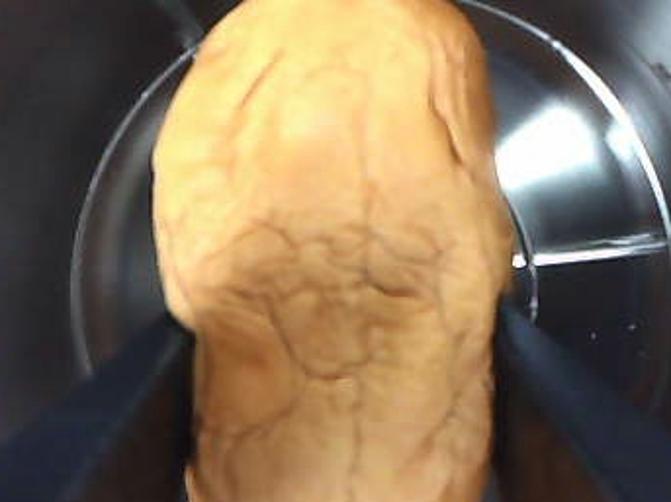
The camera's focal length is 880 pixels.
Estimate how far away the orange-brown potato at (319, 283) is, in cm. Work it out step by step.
Real size ≈ 4.4 cm
Opposite edges: (166, 304), (512, 259)
Size in the image = sqrt((512 - 166)^2 + (304 - 259)^2) = 349 px
Depth = focal length * real size / size in the image = 880 * 4.4 / 349 = 11.1 cm
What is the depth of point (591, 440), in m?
0.084
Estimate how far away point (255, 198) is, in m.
0.108
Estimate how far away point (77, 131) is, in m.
0.162
